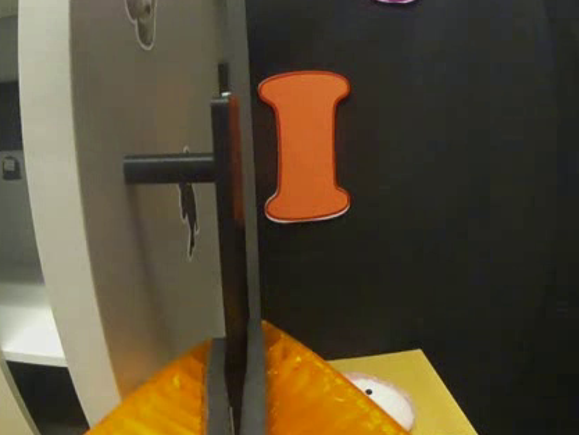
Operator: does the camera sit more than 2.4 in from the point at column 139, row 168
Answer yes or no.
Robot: Yes.
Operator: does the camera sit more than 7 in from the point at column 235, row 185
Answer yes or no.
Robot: No.
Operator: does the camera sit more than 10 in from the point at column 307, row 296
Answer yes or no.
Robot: Yes.
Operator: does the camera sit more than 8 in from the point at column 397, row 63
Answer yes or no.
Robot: Yes.
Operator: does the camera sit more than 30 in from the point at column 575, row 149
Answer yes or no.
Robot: No.
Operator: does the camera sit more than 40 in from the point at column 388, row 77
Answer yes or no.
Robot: No.
